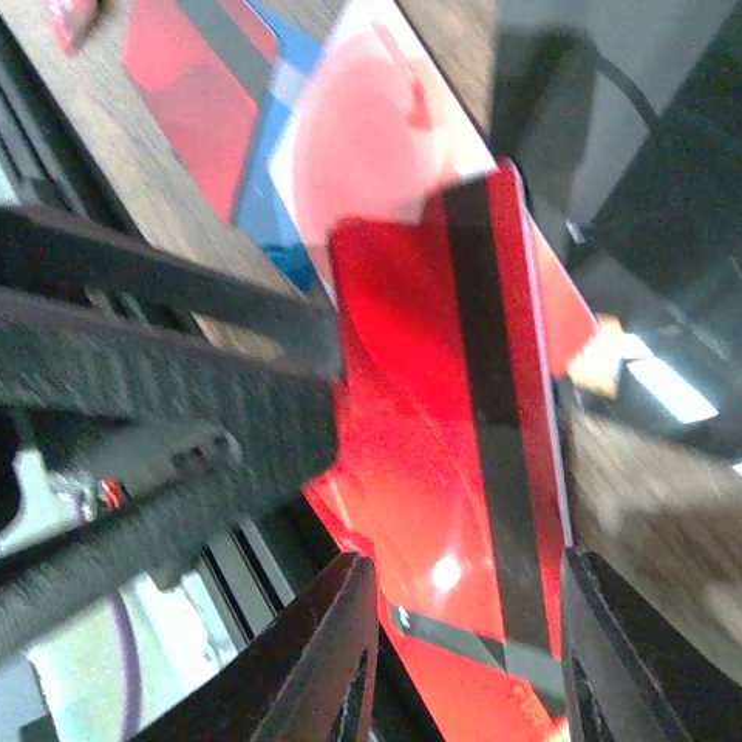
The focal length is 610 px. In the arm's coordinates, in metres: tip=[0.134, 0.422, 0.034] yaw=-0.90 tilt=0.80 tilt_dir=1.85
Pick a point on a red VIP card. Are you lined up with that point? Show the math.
Red VIP card: pixel (198, 54)
Where the gripper would land if lowered straight down: (538, 550)
Gap right in the picture ≈ -0.117 m
Gap up in the picture ≈ 0.110 m
Picture right, in the arm's axes = (cos(yaw), sin(yaw)) = (cos(-0.90), sin(-0.90)) = (0.622, -0.783)
Picture up, in the arm's axes = (-sin(yaw), cos(yaw)) = (0.783, 0.622)
Move = gap right · picture right + gap up · picture up = -0.117 · (0.622, -0.783) + 0.110 · (0.783, 0.622) = (0.013, 0.160) m
New position = tip + move = (0.134, 0.422) + (0.013, 0.160) = (0.147, 0.582) m
Length of the move = √(0.013² + 0.160²) = 0.161 m
Lined up (within 0.02 m)? 0.161 ≥ 0.02, so no
